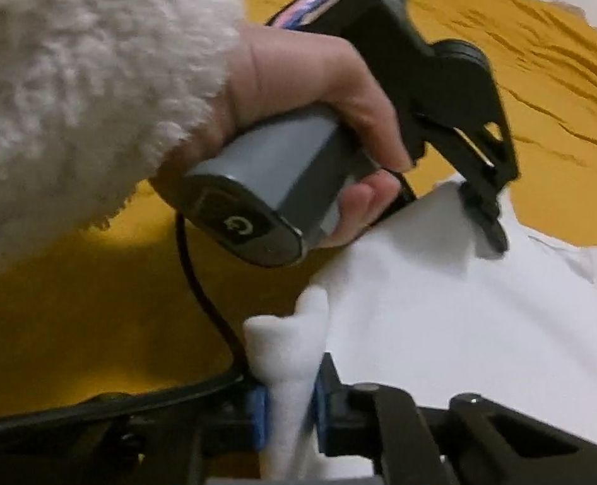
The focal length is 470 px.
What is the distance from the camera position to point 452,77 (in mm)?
214

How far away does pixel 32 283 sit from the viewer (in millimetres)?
204

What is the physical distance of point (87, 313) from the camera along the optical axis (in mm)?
202

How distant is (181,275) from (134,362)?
0.06 m

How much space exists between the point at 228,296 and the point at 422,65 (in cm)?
15.1

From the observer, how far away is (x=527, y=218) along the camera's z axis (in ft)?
1.38

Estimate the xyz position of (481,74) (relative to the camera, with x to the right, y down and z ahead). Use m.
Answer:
(0.090, -0.084, 0.211)

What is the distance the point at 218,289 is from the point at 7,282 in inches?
4.34

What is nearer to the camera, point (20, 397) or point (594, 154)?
point (20, 397)

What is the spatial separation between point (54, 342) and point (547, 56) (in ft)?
4.84

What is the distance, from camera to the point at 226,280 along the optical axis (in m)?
0.25

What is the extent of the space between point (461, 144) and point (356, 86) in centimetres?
11.9

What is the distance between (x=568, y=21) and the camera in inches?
50.44

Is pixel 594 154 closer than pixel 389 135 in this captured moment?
No

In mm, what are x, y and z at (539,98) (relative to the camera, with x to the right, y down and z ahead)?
(532, -321, 914)

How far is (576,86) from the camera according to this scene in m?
1.17

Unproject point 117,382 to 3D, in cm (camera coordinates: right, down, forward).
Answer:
(-7.5, 5.8, 18.0)

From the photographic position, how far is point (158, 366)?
0.19 m

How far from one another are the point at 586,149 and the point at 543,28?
0.79 metres

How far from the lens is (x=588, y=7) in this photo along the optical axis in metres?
1.40
